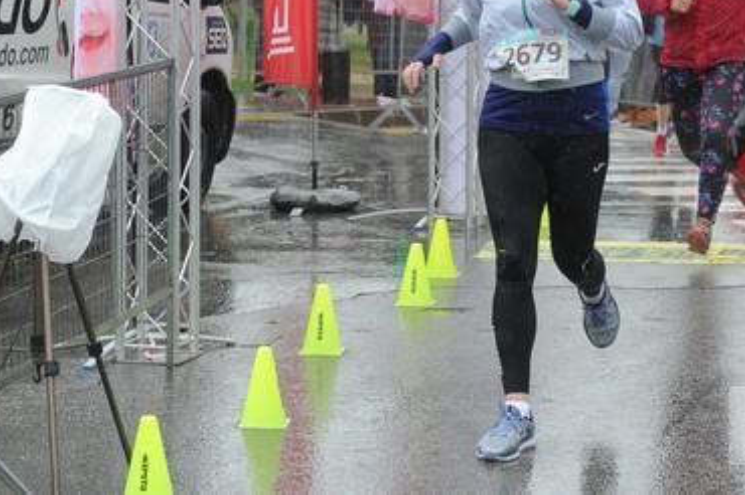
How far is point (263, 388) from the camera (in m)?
7.318
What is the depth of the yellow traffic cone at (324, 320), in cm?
873.4
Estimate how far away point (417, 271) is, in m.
9.914
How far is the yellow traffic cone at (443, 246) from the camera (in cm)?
1085.2
